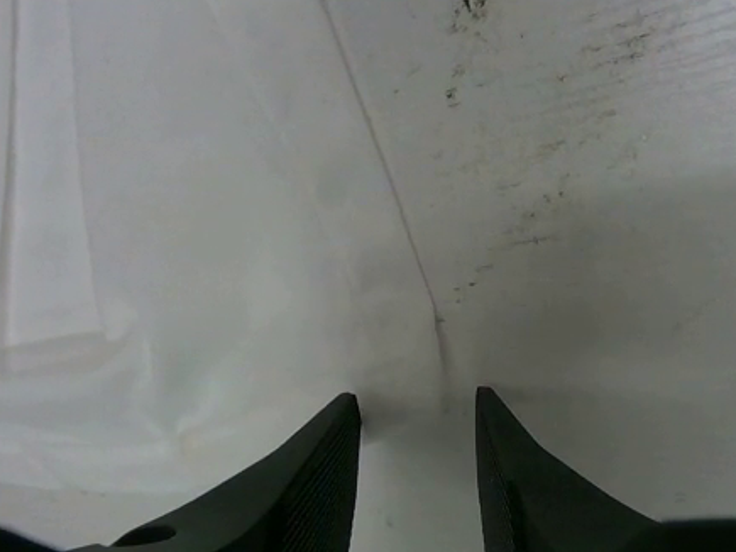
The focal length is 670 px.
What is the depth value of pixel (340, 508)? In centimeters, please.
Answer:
12.1 cm
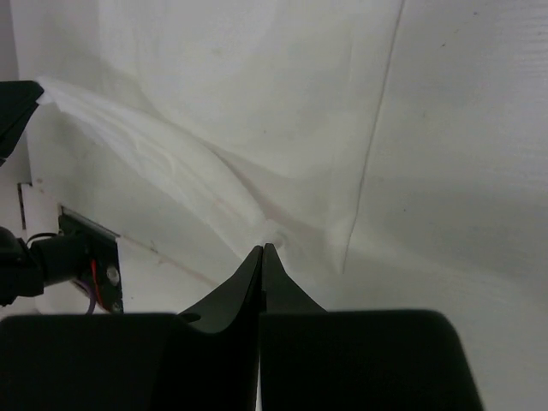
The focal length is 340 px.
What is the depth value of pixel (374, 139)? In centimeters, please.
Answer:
19.1 cm
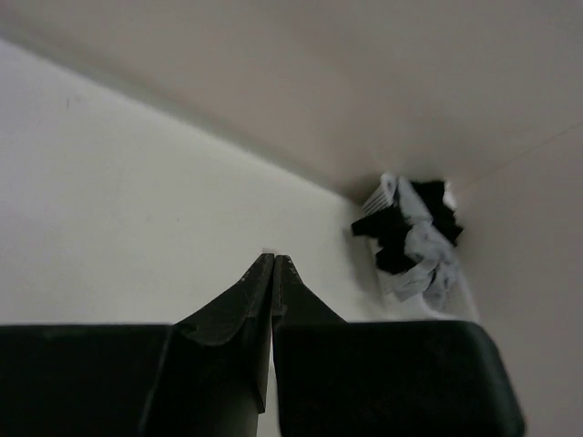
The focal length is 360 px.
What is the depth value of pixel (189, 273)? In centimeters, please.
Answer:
48.7 cm
